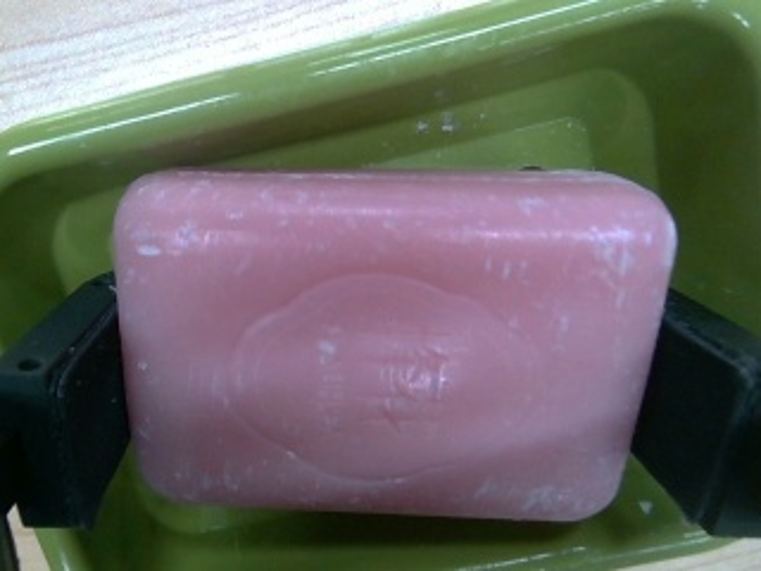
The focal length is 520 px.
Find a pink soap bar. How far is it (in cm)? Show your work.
Position in the image: (391, 324)
Edge pixels: (124, 346), (652, 346)
Size in the image = 652 − 124 = 528 px
Actual size ≈ 7.0 cm
Distance = focal length × actual size ÷ size in the image = 520 × 7.0 ÷ 528 = 6.9 cm
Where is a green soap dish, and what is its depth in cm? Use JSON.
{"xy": [650, 89], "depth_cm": 8.4}
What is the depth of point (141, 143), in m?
0.073
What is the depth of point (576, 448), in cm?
7.1
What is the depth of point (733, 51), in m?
0.069
